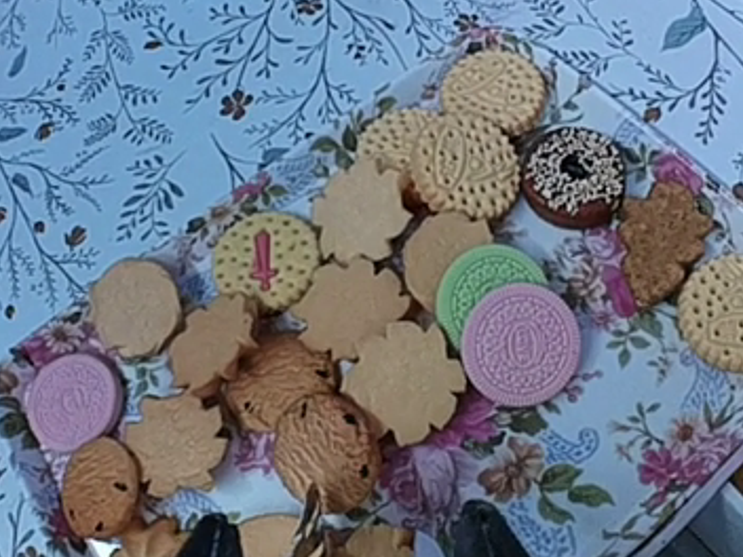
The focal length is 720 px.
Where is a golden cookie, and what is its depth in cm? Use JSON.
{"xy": [349, 304], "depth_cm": 26.6}
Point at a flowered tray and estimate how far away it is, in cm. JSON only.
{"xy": [587, 471], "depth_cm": 22.8}
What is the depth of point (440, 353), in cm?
24.4
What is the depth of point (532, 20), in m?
0.356
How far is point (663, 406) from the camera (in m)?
0.234
